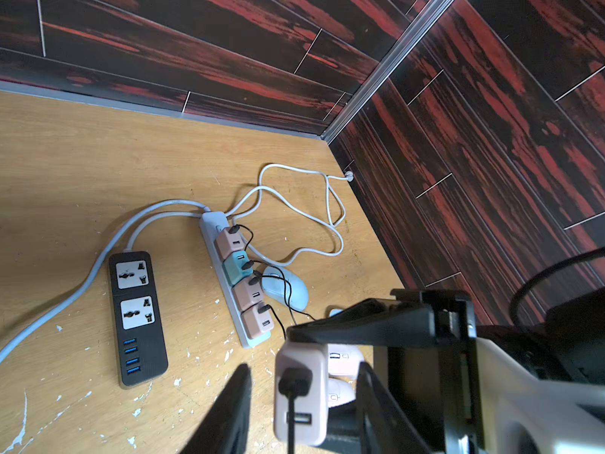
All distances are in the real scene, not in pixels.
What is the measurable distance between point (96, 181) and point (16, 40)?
19.8cm

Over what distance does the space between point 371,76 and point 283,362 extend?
854 millimetres

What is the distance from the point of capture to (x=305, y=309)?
521 mm

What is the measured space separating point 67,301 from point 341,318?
1.133 feet

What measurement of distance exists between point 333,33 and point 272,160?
31.0 centimetres

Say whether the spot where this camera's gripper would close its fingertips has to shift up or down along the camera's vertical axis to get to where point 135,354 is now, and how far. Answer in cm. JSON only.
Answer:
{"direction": "down", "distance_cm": 9.3}

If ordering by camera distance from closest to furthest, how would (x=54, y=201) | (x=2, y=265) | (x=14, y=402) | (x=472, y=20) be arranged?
1. (x=14, y=402)
2. (x=2, y=265)
3. (x=54, y=201)
4. (x=472, y=20)

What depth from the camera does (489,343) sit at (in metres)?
0.139

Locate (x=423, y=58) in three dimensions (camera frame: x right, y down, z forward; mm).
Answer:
(330, -433, 707)

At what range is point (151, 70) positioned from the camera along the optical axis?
1.555ft

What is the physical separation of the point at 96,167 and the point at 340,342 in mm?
471

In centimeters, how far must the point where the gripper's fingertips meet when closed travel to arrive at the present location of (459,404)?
9.8

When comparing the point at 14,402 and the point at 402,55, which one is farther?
the point at 402,55

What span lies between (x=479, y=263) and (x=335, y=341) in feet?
2.257

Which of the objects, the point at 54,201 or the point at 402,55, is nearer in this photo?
the point at 54,201

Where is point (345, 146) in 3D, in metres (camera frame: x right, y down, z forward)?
(0.153, -0.263, 0.904)

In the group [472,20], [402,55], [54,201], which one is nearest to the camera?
[54,201]

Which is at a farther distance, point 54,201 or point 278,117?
point 278,117

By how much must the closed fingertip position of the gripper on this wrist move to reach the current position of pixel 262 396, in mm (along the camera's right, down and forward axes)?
(-61, 197, 301)

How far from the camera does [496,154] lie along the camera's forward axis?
621 millimetres

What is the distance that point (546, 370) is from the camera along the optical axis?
0.152m

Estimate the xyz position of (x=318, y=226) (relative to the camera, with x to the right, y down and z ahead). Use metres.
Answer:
(0.044, -0.001, 0.674)

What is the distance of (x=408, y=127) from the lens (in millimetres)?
752

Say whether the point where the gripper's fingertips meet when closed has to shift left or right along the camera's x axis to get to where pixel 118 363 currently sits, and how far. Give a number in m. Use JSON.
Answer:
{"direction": "left", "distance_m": 0.229}

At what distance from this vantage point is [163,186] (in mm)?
462

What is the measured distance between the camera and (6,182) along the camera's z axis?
1.090 feet

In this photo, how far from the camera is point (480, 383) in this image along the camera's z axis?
13.4 centimetres
